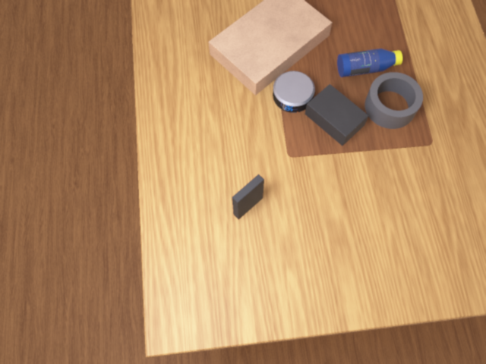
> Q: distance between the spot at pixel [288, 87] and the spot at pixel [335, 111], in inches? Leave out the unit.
4.3
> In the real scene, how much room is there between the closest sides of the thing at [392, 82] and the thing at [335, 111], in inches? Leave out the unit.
0.8
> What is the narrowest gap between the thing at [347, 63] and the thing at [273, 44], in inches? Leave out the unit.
2.4
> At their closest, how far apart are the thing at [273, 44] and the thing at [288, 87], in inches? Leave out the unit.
0.5
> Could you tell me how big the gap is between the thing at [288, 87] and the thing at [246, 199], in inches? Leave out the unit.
7.4
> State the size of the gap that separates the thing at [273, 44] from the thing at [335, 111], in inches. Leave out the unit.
4.0
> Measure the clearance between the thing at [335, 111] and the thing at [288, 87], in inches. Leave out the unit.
0.2
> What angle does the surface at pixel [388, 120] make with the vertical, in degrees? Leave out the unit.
0
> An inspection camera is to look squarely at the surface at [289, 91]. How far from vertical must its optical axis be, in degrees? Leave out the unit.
0
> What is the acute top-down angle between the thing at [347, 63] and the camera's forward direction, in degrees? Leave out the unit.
82
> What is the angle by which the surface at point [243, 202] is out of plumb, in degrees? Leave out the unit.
1
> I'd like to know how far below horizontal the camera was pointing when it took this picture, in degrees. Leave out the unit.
67
